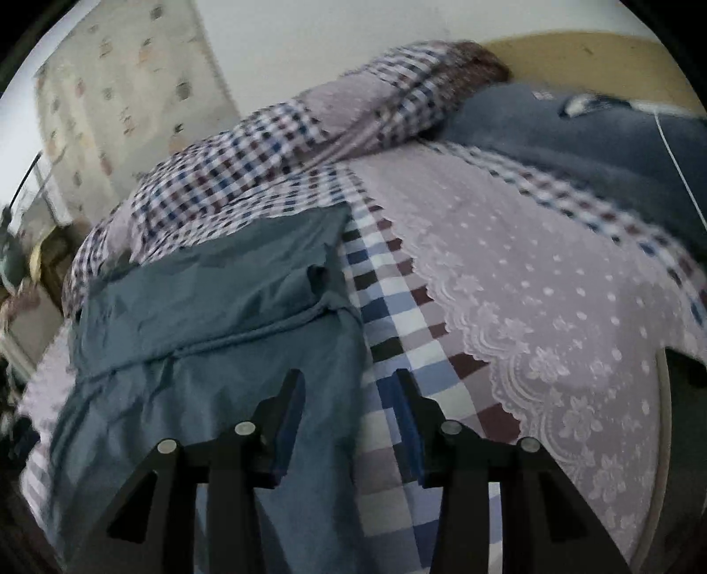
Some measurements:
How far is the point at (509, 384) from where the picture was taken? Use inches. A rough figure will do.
5 in
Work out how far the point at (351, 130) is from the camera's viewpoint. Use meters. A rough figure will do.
0.63 m
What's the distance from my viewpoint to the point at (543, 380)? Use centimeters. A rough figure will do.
12 cm
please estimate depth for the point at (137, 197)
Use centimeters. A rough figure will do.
63 cm
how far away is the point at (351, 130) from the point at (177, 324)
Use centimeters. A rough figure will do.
65 cm
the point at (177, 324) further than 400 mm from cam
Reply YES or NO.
NO
